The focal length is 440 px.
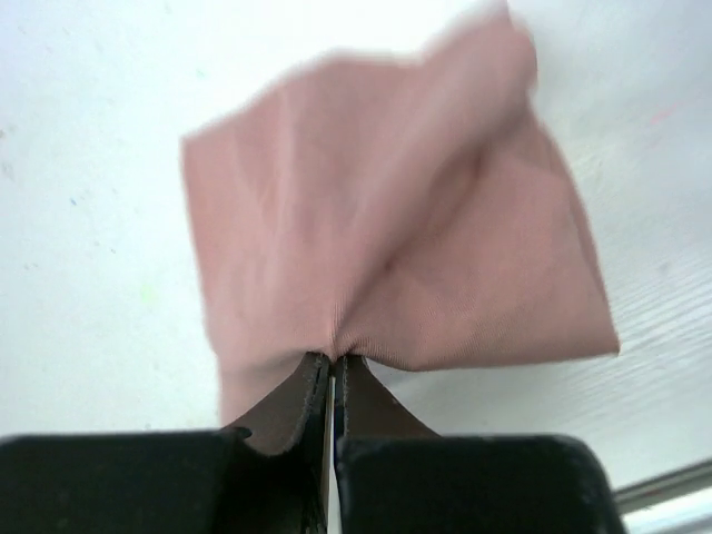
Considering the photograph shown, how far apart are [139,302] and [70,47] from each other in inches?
9.83

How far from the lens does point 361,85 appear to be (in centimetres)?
23.9

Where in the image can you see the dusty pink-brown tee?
[391, 223]

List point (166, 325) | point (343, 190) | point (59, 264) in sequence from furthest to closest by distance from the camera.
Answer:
point (59, 264) → point (166, 325) → point (343, 190)

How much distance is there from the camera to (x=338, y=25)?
312mm

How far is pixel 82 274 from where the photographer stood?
14.57 inches

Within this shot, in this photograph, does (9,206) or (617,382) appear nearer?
(617,382)

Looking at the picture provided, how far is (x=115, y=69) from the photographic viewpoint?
0.375 meters

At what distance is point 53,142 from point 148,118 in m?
0.108

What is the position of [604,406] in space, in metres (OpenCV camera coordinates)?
(0.137, 0.077, 0.244)

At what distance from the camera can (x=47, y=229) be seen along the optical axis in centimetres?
38.6

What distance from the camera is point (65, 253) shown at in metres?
0.378

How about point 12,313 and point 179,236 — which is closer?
point 179,236

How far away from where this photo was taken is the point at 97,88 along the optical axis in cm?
37.9

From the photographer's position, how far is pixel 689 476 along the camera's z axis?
230 millimetres

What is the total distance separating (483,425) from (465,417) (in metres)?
0.011

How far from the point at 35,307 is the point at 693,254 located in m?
0.501

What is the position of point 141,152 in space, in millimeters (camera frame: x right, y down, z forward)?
(-185, -98, 359)
